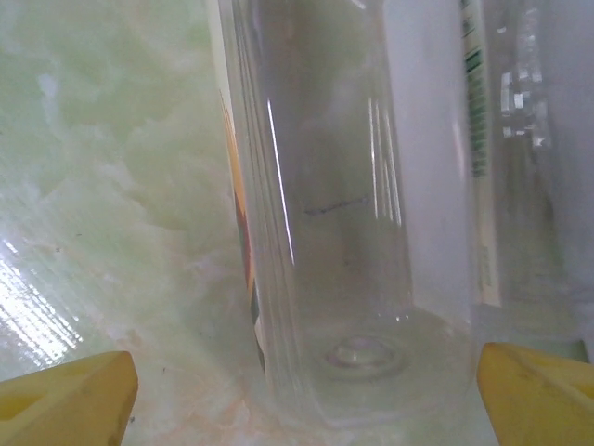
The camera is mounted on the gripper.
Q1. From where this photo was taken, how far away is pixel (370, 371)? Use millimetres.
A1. 157 mm

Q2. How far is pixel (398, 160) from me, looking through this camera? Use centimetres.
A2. 14.5 cm

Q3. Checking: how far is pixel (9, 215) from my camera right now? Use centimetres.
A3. 12.2 cm

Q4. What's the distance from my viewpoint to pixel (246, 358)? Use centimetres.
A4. 14.5 cm

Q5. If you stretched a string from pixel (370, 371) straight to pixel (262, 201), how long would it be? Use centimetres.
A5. 8.8 cm

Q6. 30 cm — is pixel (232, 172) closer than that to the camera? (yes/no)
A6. yes

